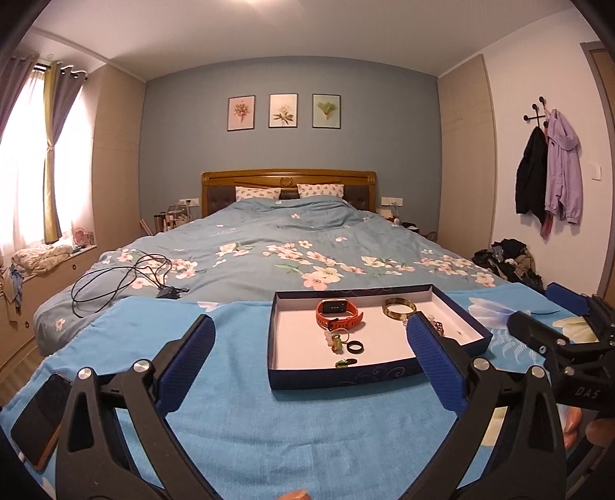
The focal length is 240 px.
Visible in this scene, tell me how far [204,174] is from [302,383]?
2488 mm

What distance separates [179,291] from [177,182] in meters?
2.177

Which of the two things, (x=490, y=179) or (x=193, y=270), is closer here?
(x=193, y=270)

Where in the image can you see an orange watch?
(338, 314)

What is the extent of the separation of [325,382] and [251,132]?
2472mm

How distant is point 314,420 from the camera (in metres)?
0.181

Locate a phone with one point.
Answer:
(39,415)

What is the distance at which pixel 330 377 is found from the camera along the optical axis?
0.718 feet

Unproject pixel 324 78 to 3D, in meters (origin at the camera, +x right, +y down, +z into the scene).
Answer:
(0.157, -1.824, 2.070)

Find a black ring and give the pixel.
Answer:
(354, 347)

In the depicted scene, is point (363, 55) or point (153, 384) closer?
point (153, 384)

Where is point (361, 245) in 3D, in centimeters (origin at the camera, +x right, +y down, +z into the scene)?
(25.4, -1.4, 117.3)

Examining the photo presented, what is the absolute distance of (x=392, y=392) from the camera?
0.693 ft

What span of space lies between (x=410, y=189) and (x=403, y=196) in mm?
125

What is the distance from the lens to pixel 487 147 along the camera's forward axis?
1.541 metres

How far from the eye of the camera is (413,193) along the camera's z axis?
2.432 meters

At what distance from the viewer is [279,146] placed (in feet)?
7.400

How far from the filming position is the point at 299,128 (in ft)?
7.268

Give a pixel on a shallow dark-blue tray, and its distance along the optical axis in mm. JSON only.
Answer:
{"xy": [346, 379], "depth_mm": 222}

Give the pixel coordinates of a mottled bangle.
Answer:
(399, 310)

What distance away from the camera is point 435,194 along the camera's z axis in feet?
8.021

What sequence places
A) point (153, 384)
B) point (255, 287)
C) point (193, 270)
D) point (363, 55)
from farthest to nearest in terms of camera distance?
point (363, 55) > point (193, 270) > point (255, 287) > point (153, 384)
